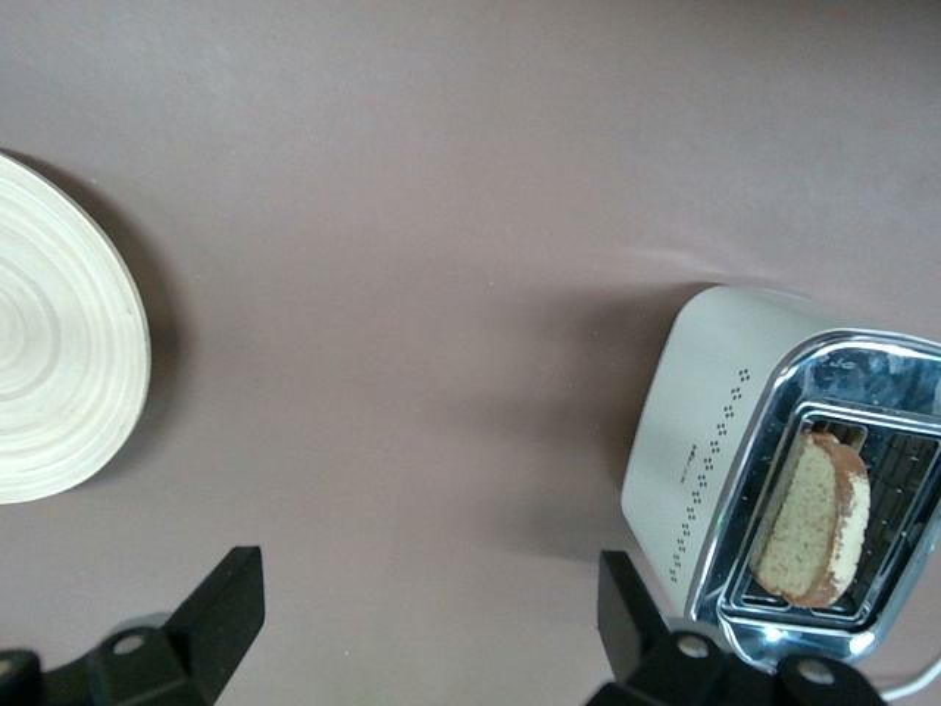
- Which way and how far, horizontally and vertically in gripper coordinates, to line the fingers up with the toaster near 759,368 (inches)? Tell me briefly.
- You'd move 7.6 inches right and 1.1 inches up.
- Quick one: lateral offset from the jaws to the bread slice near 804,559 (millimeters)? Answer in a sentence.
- Relative to the jaws, the side-to-side position of the bread slice near 804,559 is 208 millimeters right.
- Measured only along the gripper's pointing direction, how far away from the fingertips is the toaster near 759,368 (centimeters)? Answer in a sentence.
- To be level with the toaster near 759,368, the gripper must still advance 19.7 centimeters.
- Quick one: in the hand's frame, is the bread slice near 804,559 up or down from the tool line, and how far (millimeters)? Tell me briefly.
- You'd move 80 millimeters down.
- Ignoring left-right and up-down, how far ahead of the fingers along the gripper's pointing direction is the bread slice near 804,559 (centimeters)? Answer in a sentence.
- Measured along the approach axis, the fingertips are short of the bread slice near 804,559 by 15.9 centimeters.
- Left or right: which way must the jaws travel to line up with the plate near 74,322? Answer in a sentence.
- Relative to the gripper, the plate near 74,322 is on the left.
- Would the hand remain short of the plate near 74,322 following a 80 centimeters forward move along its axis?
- No.
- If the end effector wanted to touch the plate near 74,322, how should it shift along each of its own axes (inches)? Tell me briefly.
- Go 12.4 inches left, 2.0 inches up and 12.2 inches forward.
